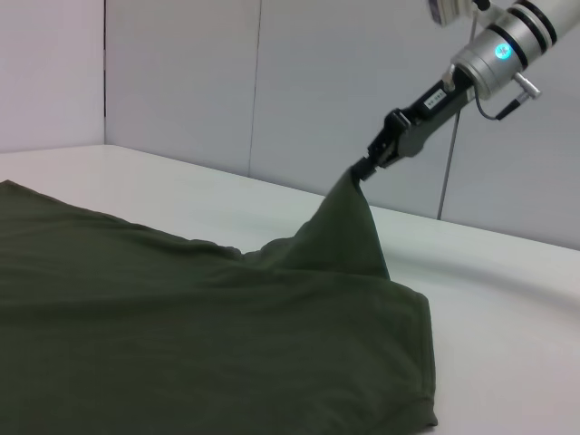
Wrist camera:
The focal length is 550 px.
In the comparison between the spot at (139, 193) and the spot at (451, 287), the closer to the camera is the spot at (451, 287).
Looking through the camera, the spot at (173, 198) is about 866mm away.
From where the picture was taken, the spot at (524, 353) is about 492mm away.
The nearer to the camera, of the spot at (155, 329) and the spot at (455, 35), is the spot at (155, 329).
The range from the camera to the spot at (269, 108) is 1005mm.
